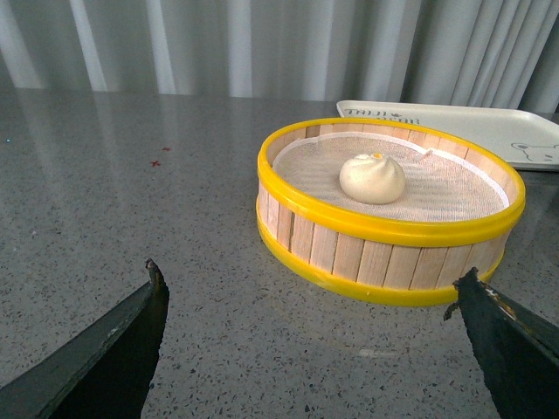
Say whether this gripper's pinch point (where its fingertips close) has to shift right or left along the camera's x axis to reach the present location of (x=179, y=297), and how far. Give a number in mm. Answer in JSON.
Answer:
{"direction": "left", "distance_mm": 78}

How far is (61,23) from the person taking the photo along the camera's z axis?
2.155ft

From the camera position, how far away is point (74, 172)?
1.322ft

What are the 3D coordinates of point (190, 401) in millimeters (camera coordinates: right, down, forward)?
(-46, 97, 179)

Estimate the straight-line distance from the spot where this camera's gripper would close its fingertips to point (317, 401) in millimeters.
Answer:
112

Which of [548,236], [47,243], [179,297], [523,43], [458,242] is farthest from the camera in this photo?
[523,43]

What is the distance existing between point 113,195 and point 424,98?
635 mm

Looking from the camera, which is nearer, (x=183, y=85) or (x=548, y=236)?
(x=548, y=236)

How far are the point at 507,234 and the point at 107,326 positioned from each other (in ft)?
0.865

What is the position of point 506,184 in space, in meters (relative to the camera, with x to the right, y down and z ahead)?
(0.193, -0.026, 0.294)

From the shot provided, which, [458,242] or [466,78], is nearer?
[458,242]

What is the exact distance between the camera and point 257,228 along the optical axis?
0.318m

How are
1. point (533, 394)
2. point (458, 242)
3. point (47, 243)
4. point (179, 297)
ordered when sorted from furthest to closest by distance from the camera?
1. point (47, 243)
2. point (179, 297)
3. point (458, 242)
4. point (533, 394)

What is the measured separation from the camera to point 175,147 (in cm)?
47.6

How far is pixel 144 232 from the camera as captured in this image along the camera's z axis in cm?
30.6

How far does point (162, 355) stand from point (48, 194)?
253 millimetres

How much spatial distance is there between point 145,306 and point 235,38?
67.9cm

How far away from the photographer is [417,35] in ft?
2.161

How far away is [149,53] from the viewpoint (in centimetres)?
68.4

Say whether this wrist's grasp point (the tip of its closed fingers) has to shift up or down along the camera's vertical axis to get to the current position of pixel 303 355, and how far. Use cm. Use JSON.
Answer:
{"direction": "down", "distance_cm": 6.2}

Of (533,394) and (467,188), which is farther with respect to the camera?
(467,188)

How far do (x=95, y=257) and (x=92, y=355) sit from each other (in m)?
0.233

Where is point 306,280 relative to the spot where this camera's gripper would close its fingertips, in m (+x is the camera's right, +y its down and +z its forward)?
(0.011, 0.028, 0.159)

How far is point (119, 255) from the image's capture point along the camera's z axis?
278mm

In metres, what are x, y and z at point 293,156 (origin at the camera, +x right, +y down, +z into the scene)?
(0.015, -0.060, 0.361)

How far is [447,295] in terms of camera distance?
0.796ft

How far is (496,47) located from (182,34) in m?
0.593
